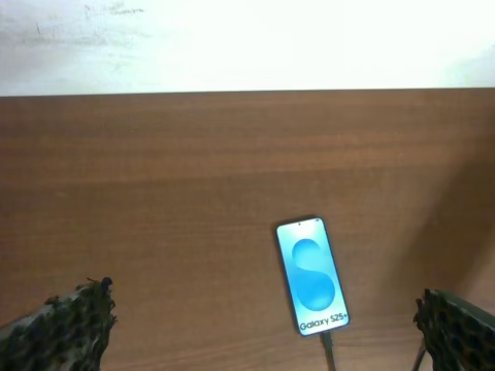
Figure out the length of the phone. Use m.
around 0.157 m

Quick one: is the phone under 0.05 m wide? Reply YES or NO.
NO

What depth does the camera see the phone at? Use m.
around 0.487 m

